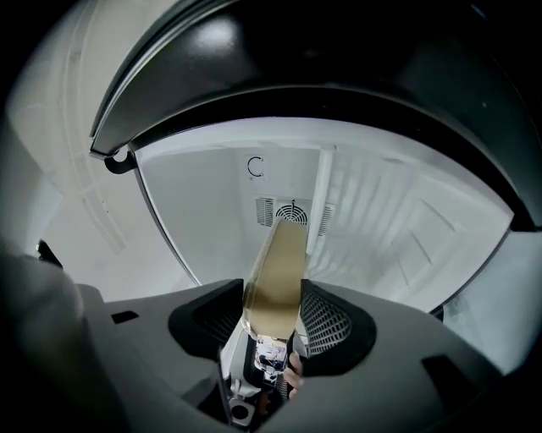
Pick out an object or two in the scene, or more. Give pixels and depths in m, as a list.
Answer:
- vent (291,211): 0.307 m

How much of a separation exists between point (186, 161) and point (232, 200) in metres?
0.148

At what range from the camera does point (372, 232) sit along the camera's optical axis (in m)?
0.266

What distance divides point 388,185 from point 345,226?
0.436 feet

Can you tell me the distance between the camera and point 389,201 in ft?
0.710

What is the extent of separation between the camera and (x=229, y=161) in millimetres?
251

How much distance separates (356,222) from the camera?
270 millimetres

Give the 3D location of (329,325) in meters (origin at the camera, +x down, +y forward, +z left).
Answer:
(0.073, 0.067, -0.038)

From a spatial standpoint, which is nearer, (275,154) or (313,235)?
(313,235)

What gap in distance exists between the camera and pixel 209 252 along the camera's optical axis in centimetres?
24.3

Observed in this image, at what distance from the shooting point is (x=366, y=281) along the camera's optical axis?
0.290 m

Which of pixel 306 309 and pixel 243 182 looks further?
pixel 243 182

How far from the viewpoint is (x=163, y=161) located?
0.122 meters

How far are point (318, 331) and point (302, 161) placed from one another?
0.262 m

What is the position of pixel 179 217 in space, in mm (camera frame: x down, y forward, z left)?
(1, 167, 139)

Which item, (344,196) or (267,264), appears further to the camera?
(344,196)

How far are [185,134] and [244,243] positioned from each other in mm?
348

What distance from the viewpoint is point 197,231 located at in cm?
20.5
